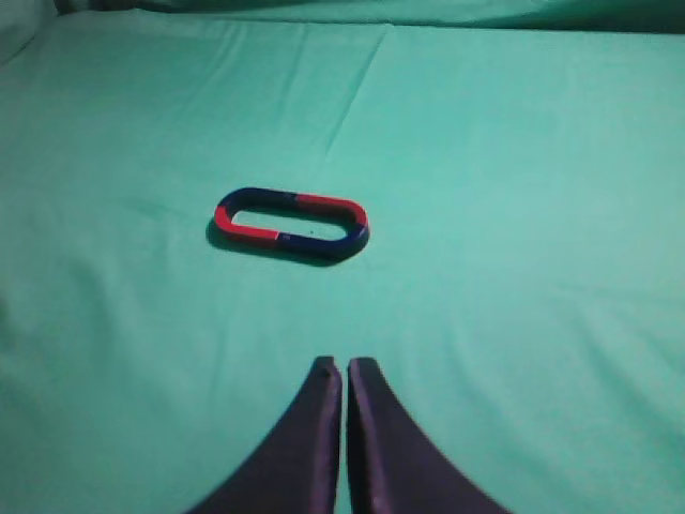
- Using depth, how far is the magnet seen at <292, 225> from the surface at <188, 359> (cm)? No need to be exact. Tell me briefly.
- They're about 16 cm apart.
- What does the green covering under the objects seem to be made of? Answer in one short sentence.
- It seems to be made of fabric.
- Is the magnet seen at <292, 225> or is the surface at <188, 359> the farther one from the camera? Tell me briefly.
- The magnet seen at <292, 225> is further.
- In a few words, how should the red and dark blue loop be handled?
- Gently, without dropping it
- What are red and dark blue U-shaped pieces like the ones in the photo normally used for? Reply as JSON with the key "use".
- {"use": "attracting iron or steel objects"}
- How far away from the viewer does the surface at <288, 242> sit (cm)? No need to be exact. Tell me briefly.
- Approximately 51 cm.
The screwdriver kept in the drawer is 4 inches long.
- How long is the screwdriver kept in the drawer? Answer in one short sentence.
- The screwdriver is 4 inches long.
